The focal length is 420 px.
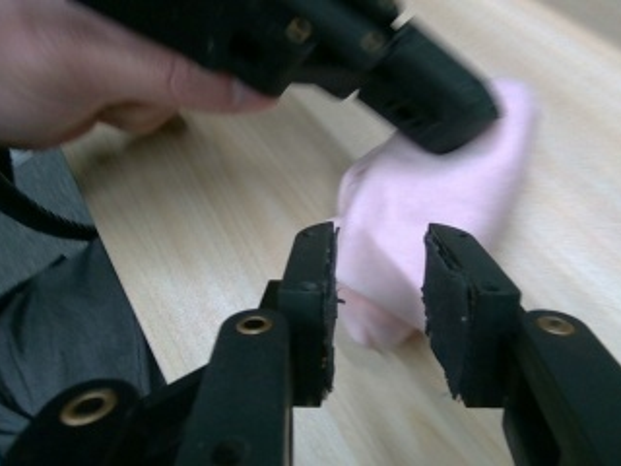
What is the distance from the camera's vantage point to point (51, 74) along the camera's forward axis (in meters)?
0.119

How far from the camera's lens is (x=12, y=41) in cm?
11.6

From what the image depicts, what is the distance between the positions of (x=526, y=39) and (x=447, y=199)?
0.100 metres

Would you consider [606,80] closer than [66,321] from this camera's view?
Yes

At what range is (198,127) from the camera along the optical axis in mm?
203

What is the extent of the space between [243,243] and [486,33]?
0.139 meters

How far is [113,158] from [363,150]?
123mm

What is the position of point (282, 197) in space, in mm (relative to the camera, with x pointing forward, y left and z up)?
(176, 11, 15)

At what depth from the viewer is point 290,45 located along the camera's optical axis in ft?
0.316

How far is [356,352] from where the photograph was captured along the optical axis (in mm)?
145

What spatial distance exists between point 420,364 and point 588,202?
82mm

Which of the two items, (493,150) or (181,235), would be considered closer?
(493,150)

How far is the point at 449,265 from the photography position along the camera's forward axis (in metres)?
0.080

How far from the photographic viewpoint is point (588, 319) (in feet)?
0.418

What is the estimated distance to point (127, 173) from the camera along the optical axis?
205mm

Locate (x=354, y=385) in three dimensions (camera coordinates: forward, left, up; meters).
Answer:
(0.141, -0.015, -0.051)

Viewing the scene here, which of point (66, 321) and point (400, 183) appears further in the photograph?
point (66, 321)

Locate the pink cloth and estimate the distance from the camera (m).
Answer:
[420, 206], 0.127 m
